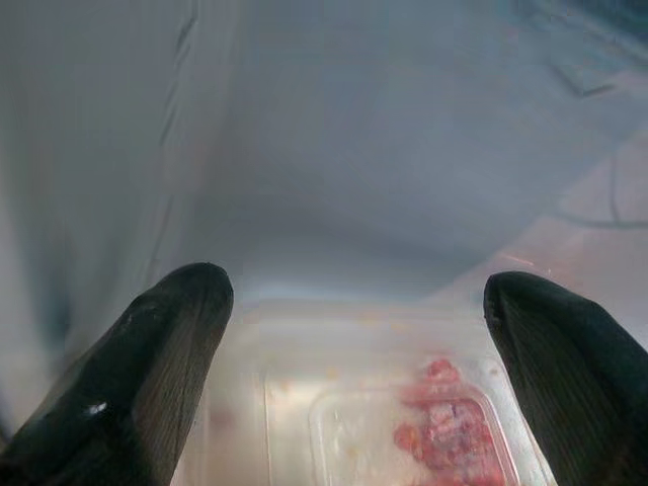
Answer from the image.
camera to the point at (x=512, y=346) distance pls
~91 mm
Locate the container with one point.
(x=406, y=425)
